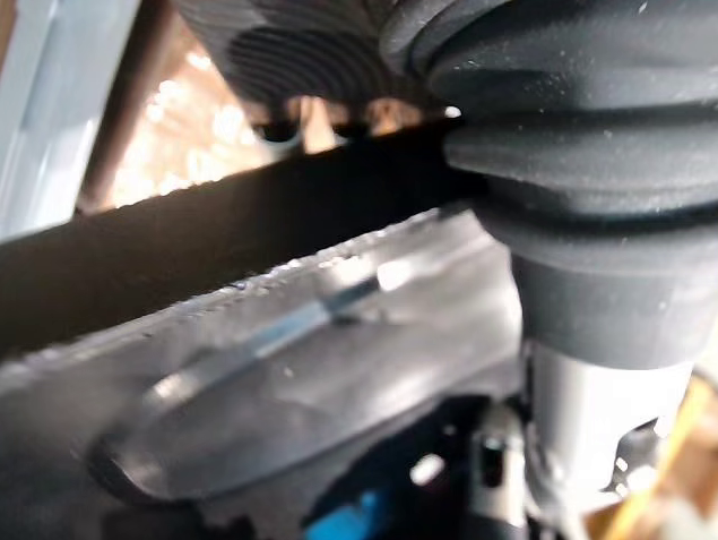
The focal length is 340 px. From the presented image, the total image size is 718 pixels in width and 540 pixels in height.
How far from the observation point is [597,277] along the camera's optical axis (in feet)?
0.193

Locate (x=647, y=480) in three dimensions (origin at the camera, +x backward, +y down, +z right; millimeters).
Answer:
(-98, 63, 86)

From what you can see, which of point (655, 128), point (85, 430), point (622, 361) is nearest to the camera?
point (655, 128)

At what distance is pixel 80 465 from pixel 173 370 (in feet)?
0.115

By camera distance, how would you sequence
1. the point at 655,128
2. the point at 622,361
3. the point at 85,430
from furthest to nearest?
the point at 85,430 → the point at 622,361 → the point at 655,128

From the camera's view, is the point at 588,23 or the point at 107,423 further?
the point at 107,423

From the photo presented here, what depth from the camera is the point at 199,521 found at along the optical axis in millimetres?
125

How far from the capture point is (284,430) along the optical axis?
0.448 feet

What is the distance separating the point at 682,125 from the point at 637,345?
4.7cm

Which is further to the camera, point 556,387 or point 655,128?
point 556,387

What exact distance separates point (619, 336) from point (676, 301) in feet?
0.038

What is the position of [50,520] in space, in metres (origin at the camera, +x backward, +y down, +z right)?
(-0.099, 0.073, -0.090)

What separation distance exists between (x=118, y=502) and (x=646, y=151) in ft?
0.536

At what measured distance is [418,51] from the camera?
65mm

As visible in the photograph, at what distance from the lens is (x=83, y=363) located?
3.69 inches

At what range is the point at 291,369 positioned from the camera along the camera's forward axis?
0.450 ft

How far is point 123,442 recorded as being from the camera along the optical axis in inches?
4.46

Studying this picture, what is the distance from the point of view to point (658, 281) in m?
0.062

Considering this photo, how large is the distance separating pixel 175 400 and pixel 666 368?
0.143 metres

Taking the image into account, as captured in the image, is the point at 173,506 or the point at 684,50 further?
the point at 173,506

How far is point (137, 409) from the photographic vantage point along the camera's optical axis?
0.113 m

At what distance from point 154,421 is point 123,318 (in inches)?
2.44

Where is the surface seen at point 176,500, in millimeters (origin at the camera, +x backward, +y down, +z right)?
(-124, 83, -66)
